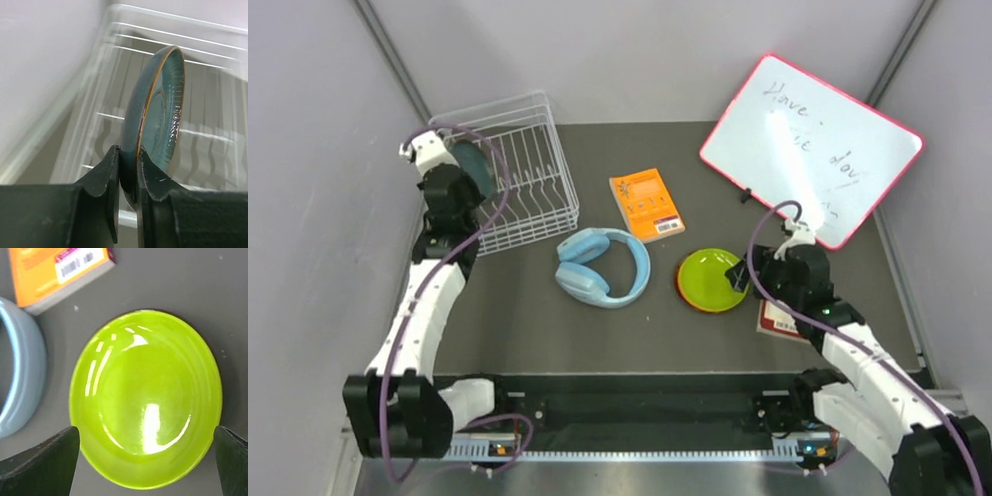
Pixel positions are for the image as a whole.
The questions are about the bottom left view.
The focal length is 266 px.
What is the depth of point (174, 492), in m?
0.24
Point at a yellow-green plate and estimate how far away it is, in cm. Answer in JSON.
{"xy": [147, 396], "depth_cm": 24.4}
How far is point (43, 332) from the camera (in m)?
0.33
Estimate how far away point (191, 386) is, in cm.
22.0
